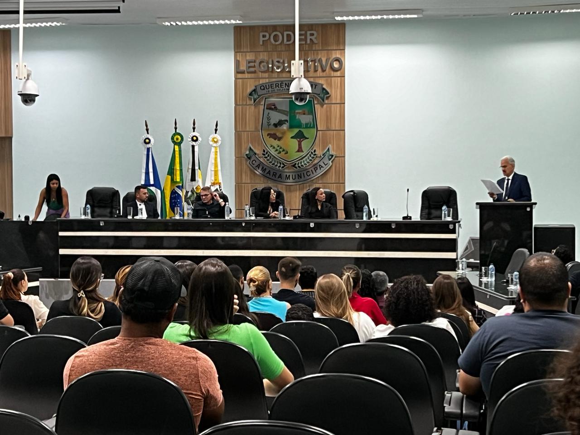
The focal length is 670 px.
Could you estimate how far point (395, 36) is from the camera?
1105 centimetres

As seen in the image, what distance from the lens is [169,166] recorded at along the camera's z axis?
444 inches

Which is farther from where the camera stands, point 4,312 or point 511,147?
point 511,147

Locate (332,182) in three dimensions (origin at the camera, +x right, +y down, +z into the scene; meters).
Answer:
(0.72, -0.59, 11.28)

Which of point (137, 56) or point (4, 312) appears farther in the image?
point (137, 56)

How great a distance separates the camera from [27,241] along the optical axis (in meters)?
8.85

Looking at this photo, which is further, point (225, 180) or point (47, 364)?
point (225, 180)

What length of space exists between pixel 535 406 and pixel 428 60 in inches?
385

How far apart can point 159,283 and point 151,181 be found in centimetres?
933

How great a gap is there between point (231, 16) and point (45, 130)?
394cm

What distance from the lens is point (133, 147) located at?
11633 mm

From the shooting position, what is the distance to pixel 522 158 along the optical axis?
1083cm

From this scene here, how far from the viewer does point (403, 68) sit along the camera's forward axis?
11.1 metres

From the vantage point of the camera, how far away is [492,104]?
10.9 m

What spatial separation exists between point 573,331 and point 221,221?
6387mm

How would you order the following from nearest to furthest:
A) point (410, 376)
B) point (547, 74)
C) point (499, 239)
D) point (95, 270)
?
point (410, 376) < point (95, 270) < point (499, 239) < point (547, 74)

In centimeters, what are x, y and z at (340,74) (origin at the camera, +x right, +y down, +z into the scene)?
(84, -239, 1119)

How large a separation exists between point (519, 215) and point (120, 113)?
7120 mm

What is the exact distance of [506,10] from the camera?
34.1 ft

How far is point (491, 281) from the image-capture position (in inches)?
258

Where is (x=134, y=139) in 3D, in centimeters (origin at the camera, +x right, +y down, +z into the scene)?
(-270, -136, 1163)

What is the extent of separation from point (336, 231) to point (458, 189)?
3.47 metres

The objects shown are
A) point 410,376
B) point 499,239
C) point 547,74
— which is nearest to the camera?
point 410,376
